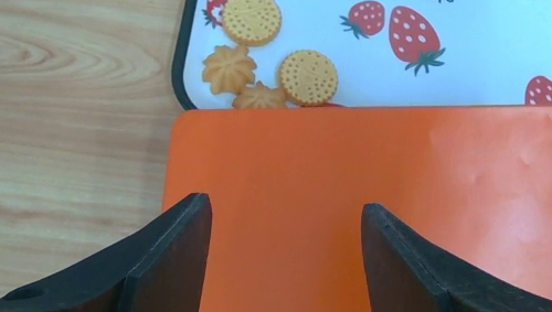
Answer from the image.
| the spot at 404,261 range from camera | 9 centimeters |
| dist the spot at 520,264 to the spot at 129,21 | 33 centimeters |
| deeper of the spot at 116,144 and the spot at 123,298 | the spot at 116,144 |
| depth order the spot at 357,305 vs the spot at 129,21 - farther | the spot at 129,21 |
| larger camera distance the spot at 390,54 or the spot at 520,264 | the spot at 390,54 |
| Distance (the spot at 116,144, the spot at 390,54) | 24 centimeters |
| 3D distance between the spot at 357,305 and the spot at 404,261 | 12 centimeters |
